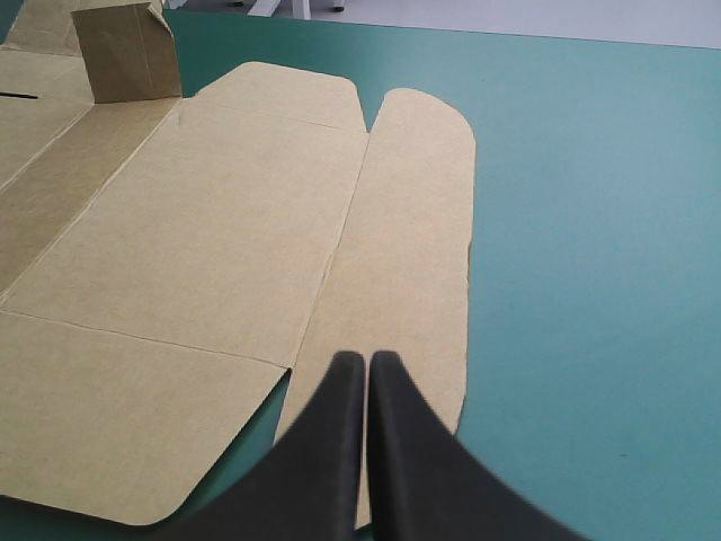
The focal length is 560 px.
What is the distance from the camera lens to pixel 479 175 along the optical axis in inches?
18.67

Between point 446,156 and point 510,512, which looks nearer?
point 510,512

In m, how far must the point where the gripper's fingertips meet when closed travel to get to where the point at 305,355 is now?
0.211

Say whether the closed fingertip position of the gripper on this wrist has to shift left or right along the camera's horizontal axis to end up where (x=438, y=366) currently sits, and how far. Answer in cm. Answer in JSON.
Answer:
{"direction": "right", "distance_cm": 4.5}

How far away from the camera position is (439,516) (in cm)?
6.4

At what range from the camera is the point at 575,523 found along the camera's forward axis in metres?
0.262

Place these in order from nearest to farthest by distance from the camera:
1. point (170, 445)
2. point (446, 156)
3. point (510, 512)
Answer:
point (510, 512) → point (170, 445) → point (446, 156)

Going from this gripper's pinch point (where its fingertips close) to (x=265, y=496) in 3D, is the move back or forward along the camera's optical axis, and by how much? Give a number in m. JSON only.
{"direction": "back", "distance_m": 0.055}

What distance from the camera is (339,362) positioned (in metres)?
0.108

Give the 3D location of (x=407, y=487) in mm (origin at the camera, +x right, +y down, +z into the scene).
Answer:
(6, 31, 71)

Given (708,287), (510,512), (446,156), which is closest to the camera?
(510,512)

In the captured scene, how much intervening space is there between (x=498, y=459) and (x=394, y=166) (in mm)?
268

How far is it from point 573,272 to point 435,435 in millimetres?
331

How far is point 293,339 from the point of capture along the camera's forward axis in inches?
13.25

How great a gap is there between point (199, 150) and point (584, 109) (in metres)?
0.375

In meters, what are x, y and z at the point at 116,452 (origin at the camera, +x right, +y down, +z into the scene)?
(-0.121, 0.104, 0.281)

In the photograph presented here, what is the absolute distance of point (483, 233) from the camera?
416mm

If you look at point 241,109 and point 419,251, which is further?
point 241,109

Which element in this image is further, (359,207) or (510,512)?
(359,207)

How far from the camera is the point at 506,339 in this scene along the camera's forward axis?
342 millimetres

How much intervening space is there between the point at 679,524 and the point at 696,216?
255 millimetres

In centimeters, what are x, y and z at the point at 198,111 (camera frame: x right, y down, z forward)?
(-15.7, -13.0, 54.6)

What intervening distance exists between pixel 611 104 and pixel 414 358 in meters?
0.389

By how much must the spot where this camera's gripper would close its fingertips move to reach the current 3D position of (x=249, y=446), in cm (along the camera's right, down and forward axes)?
(-5.8, 7.2, 16.5)

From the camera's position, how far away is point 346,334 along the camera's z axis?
0.342 m

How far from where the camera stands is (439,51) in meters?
0.667

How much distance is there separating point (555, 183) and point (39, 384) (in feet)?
1.296
